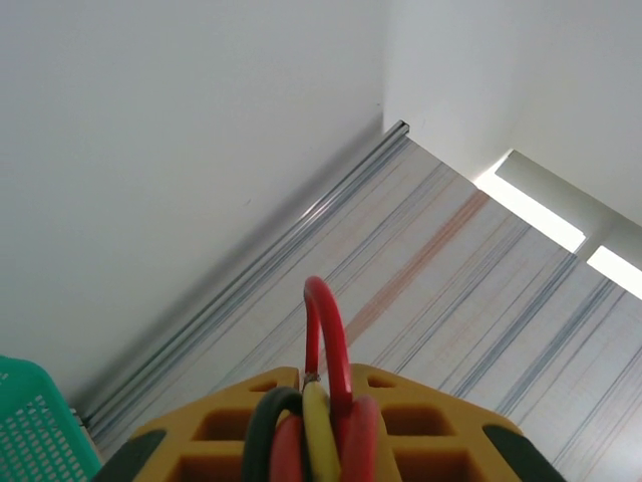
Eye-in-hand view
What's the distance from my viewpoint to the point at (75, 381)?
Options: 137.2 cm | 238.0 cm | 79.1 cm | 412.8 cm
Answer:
79.1 cm
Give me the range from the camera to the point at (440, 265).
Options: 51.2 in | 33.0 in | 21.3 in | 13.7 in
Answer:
33.0 in
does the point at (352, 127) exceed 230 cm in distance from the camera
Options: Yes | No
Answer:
No
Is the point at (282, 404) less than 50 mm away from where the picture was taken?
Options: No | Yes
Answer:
No
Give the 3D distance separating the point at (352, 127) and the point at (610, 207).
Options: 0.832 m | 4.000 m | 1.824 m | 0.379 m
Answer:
1.824 m
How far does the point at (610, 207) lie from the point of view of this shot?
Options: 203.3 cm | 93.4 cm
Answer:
203.3 cm
